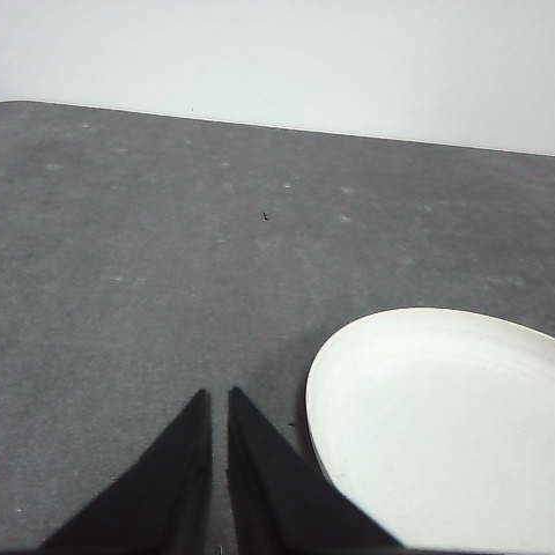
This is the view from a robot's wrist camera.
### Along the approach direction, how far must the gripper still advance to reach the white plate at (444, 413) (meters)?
approx. 0.144 m

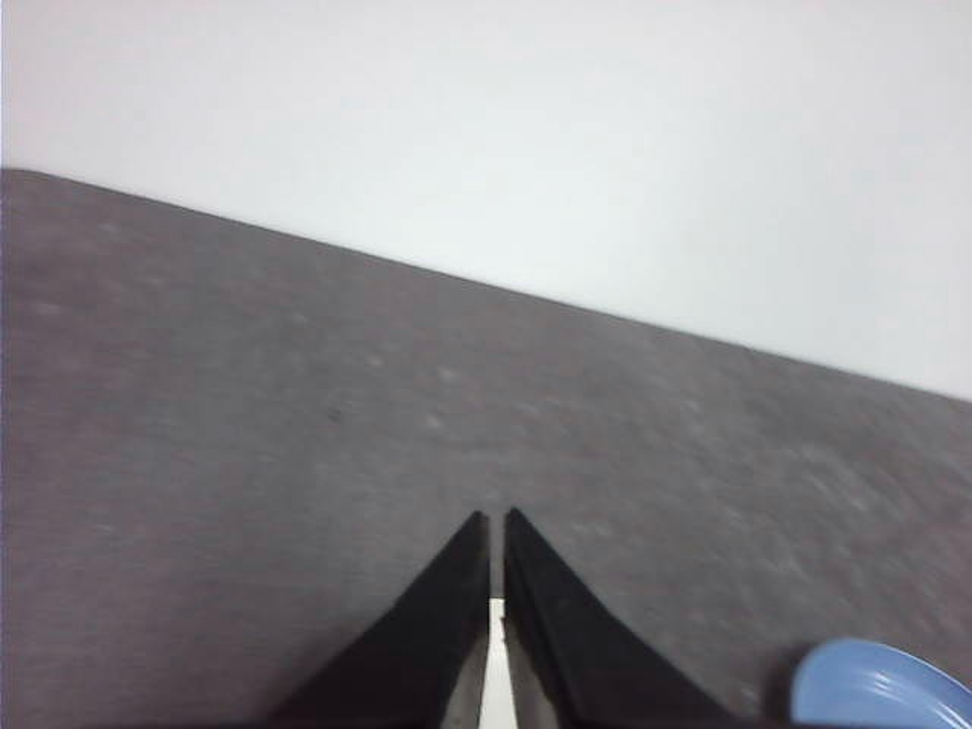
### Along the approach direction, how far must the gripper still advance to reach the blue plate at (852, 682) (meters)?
approx. 0.245 m

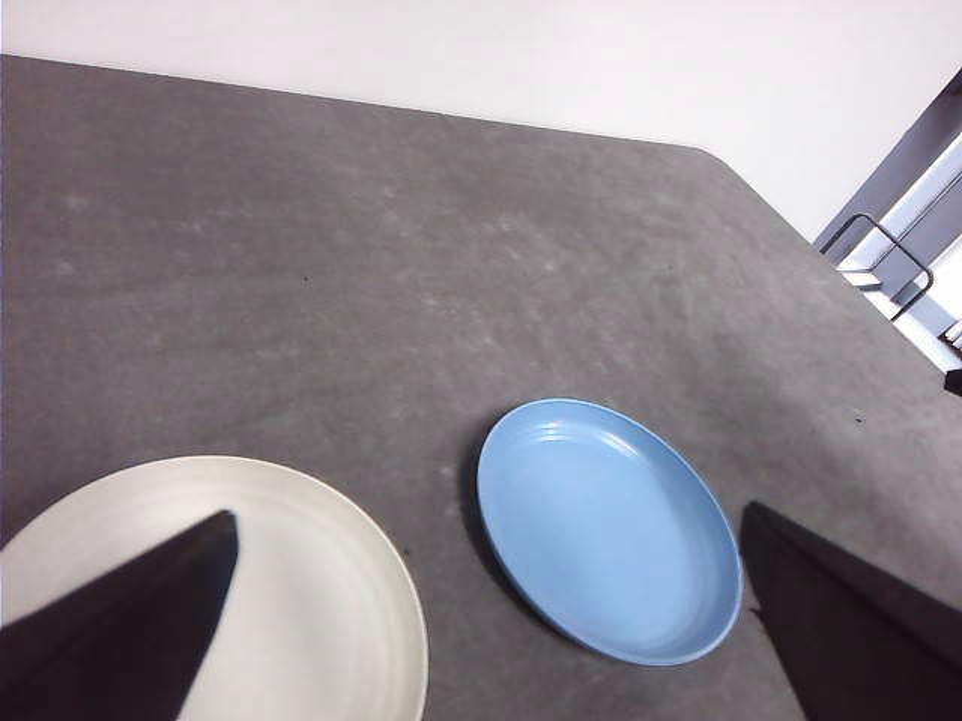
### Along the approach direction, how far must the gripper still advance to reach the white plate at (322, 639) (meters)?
approx. 0.176 m

